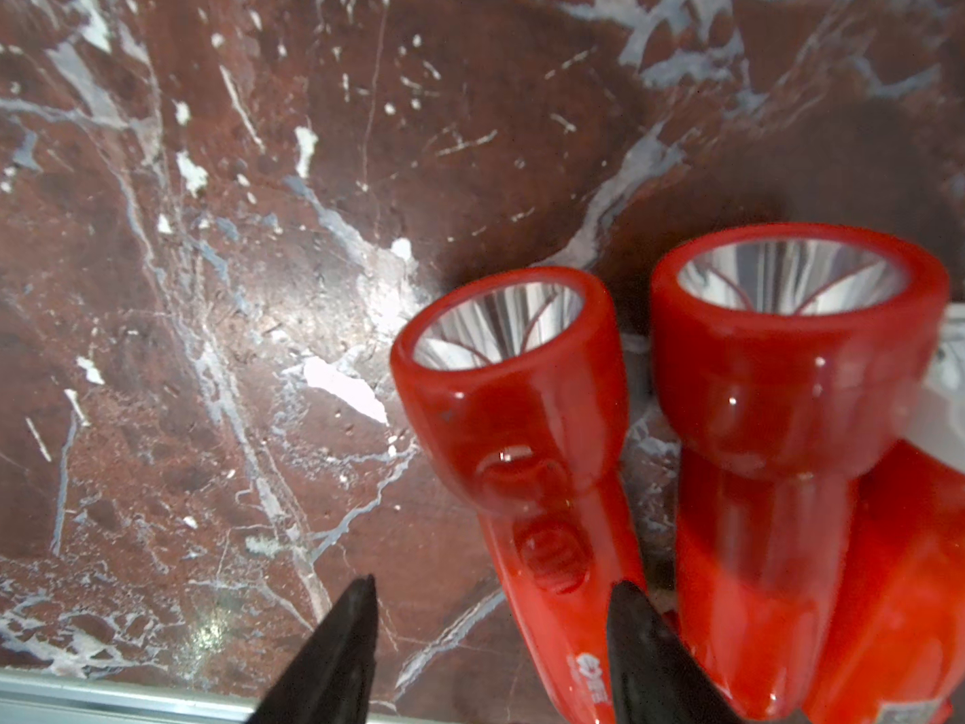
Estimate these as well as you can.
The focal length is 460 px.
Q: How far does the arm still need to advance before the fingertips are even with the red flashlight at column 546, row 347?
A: Approx. 6 mm
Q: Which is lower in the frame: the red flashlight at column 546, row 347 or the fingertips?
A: The fingertips
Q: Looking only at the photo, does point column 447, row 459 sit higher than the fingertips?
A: Yes
